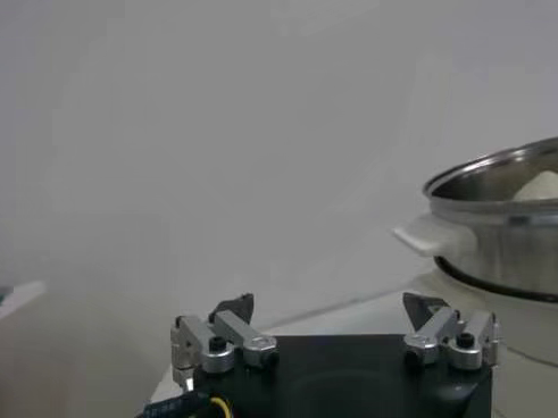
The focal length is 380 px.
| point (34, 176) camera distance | 0.635 meters |
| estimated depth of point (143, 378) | 0.703 meters |
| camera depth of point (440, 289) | 0.329 meters |
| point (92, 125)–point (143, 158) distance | 0.092 meters |
